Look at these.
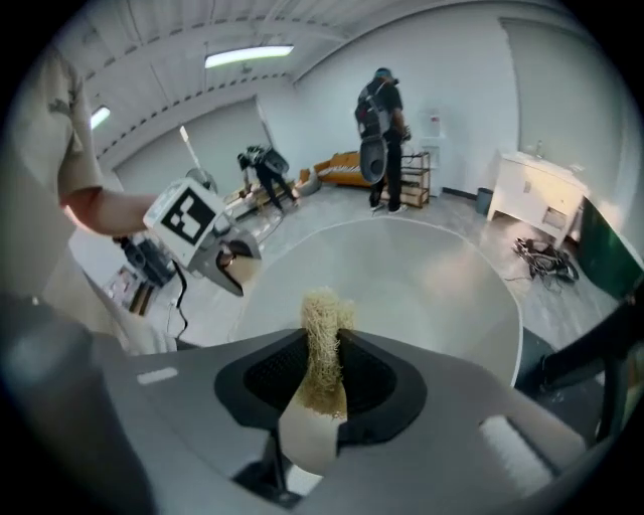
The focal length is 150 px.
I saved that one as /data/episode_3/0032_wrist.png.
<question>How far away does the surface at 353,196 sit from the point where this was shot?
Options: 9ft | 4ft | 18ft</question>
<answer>9ft</answer>
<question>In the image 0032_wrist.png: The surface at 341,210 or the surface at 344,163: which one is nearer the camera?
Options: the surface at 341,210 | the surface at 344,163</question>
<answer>the surface at 341,210</answer>
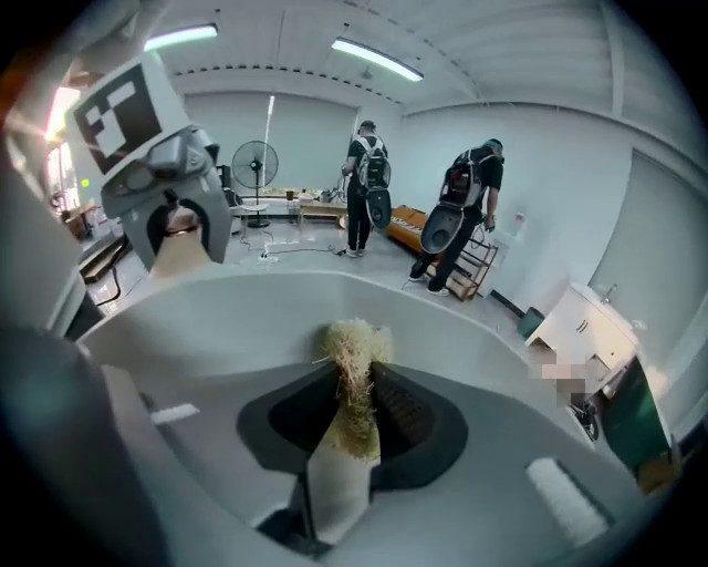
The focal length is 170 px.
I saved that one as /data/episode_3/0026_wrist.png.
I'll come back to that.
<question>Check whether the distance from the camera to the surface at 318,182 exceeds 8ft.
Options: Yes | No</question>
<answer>Yes</answer>
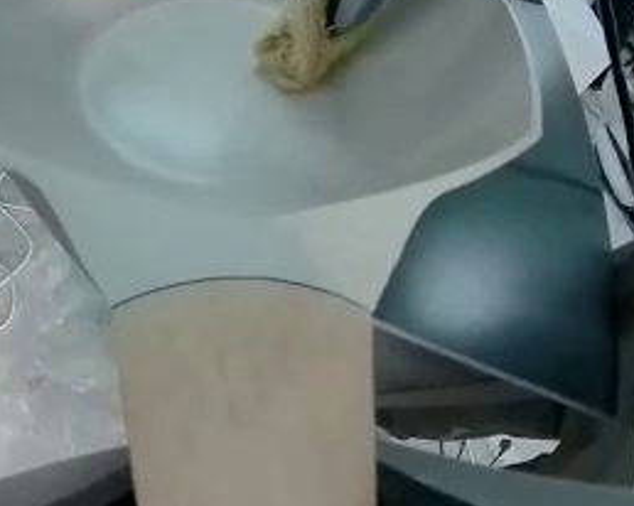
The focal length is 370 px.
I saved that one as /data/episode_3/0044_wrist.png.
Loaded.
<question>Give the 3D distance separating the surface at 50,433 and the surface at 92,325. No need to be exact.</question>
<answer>1ft.</answer>
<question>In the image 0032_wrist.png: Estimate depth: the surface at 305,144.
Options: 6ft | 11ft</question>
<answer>11ft</answer>
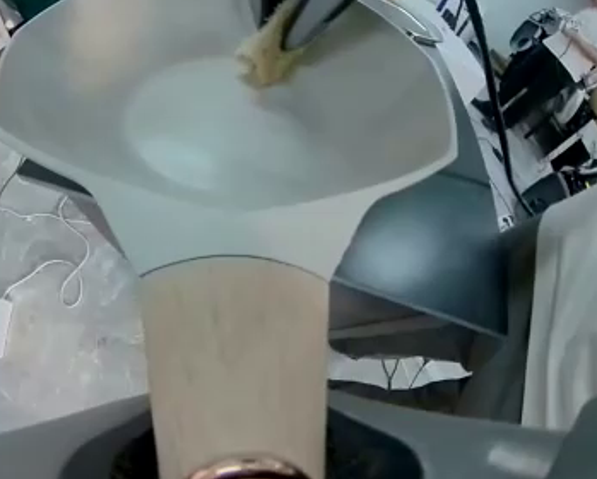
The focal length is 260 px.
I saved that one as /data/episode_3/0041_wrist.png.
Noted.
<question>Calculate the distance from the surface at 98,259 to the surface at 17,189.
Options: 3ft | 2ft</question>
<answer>2ft</answer>
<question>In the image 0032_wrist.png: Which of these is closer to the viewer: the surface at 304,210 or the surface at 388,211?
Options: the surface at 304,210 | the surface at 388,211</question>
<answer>the surface at 388,211</answer>
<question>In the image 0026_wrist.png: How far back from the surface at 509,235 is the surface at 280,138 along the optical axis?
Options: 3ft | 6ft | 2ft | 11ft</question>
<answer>3ft</answer>
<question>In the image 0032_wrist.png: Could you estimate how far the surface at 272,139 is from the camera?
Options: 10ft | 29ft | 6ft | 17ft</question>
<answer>10ft</answer>
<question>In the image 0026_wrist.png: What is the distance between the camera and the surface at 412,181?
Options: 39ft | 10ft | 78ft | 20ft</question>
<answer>10ft</answer>
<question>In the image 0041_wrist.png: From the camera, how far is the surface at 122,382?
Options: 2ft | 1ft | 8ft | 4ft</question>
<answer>2ft</answer>
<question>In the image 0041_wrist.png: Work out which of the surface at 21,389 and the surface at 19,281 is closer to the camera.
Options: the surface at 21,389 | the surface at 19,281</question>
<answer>the surface at 21,389</answer>
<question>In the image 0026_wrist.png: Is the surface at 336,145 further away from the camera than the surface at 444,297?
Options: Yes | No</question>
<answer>Yes</answer>
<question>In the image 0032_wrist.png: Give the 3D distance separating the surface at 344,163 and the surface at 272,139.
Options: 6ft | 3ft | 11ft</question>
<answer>6ft</answer>
